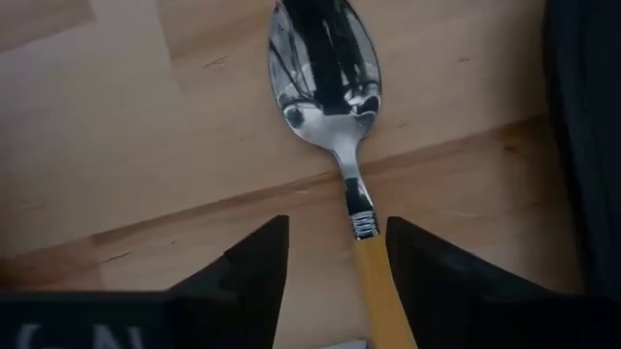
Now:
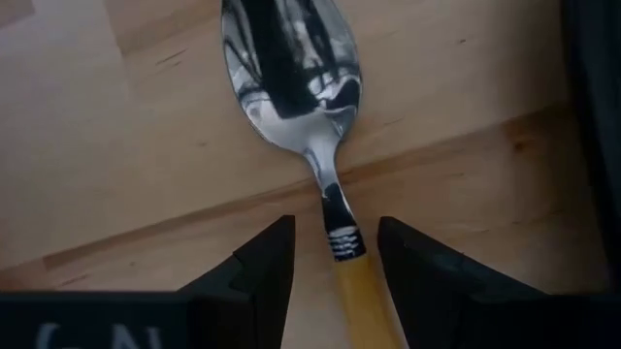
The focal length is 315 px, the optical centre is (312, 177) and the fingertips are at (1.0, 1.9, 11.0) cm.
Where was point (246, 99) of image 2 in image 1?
[284, 101]
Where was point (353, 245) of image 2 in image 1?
[371, 226]
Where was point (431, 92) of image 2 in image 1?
[437, 101]
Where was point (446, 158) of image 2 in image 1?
[449, 157]
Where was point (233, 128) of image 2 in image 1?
[270, 125]
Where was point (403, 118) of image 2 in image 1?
[414, 122]
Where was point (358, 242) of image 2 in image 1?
[374, 224]
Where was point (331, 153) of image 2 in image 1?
[353, 149]
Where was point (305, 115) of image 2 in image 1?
[333, 117]
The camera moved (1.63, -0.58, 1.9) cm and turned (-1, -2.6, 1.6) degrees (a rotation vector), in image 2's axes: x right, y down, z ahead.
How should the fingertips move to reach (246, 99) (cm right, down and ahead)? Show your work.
Match in image 1: (284, 101)
Lens distortion: small
With the camera's turn undone = (284, 101) rotated by (1, 2.6, -1.6) degrees = (296, 96)
Shift in x = 296 - 246 = 50 px
Pixels from centre = 296 - 312 = -16 px
Depth = (focal length * move right - pixels from centre * move ahead) / shift = (315 * 1.63 - (-16) * 1.9) / 50 = (513.45 - (-30.4)) / 50 = 543.85 / 50 = 10.9 cm
Right of the camera = (x - centre x) * depth / focal length = (246 - 312) * 10.9 / 315 = -2.3 cm
Down from the camera = (y - centre y) * depth / focal length = (99 - 177) * 10.9 / 315 = -2.7 cm
Offset = (right, down, depth) - fingertips = (-2.3, -2.7, 10.9) - (1.0, 1.9, 11.0) = (-3.3, -4.6, -0.1) cm
Between the fingers? no
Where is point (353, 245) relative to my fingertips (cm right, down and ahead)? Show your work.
Match in image 1: (371, 226)
Lens distortion: small
With the camera's turn undone = (371, 226) rotated by (1, 2.6, -1.6) degrees = (387, 219)
Shift in x = 387 - 353 = 34 px
Pixels from centre = 387 - 312 = 75 px
Depth = (focal length * move right - pixels from centre * move ahead) / shift = (315 * 1.63 - 75 * 1.9) / 34 = (513.45 - 142.5) / 34 = 370.95 / 34 = 10.9 cm
Right of the camera = (x - centre x) * depth / focal length = (353 - 312) * 10.9 / 315 = 1.4 cm
Down from the camera = (y - centre y) * depth / focal length = (245 - 177) * 10.9 / 315 = 2.4 cm
Offset = (right, down, depth) - fingertips = (1.4, 2.4, 10.9) - (1.0, 1.9, 11.0) = (0.4, 0.5, -0.1) cm
Between the fingers? yes
